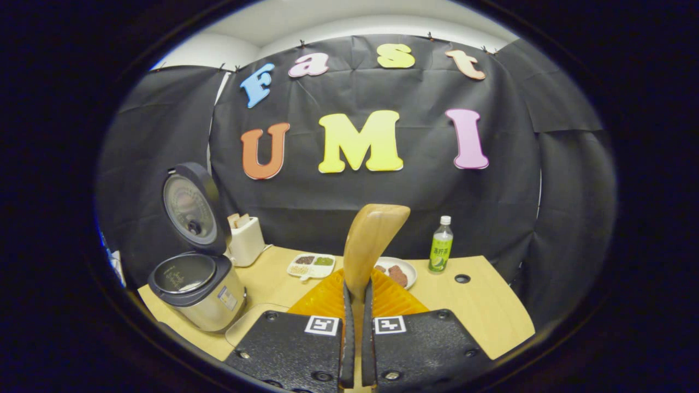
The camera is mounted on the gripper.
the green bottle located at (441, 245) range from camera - 46.6 centimeters
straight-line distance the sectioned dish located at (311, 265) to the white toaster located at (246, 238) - 27.8 centimeters
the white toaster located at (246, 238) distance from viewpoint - 57.3 centimeters
